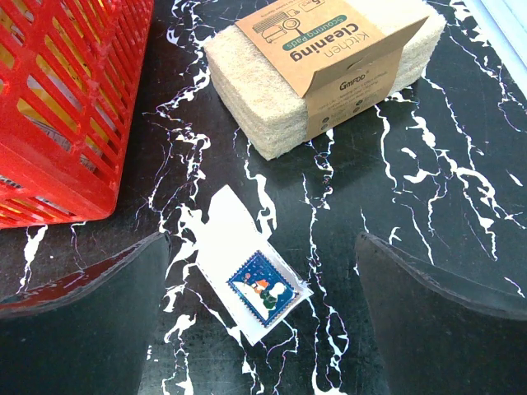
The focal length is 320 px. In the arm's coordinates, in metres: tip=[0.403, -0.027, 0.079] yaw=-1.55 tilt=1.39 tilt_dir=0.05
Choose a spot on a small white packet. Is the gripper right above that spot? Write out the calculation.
Small white packet: at (258, 288)
Spot straight below the gripper: (277, 277)
Gap right in the image: about -0.011 m
Gap up in the image: about -0.006 m
Image right, in the arm's axes = (cos(yaw), sin(yaw)) = (cos(-1.55), sin(-1.55)) = (0.021, -1.000)
Image up, in the arm's axes = (-sin(yaw), cos(yaw)) = (1.000, 0.021)
Move = gap right * image right + gap up * image up = -0.011 * (0.021, -1.000) + (-0.006) * (1.000, 0.021) = (-0.006, 0.011) m
Goal = tip + move = (0.403, -0.027) + (-0.006, 0.011) = (0.397, -0.016) m
Distance to move = sqrt((-0.006)^2 + 0.011^2) = 0.013 m
Lined up (within 0.02 m)? 0.013 < 0.02, so yes
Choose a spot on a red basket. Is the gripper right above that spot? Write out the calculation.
Red basket: at (72, 53)
Spot straight below the gripper: (277, 277)
Gap right in the image: about -0.107 m
Gap up in the image: about 0.110 m
Image right, in the arm's axes = (cos(yaw), sin(yaw)) = (cos(-1.55), sin(-1.55)) = (0.021, -1.000)
Image up, in the arm's axes = (-sin(yaw), cos(yaw)) = (1.000, 0.021)
Move = gap right * image right + gap up * image up = -0.107 * (0.021, -1.000) + 0.110 * (1.000, 0.021) = (0.108, 0.109) m
Goal = tip + move = (0.403, -0.027) + (0.108, 0.109) = (0.511, 0.082) m
Distance to move = sqrt(0.108^2 + 0.109^2) = 0.153 m
Lined up (within 0.02 m)? 0.153 >= 0.02, so no
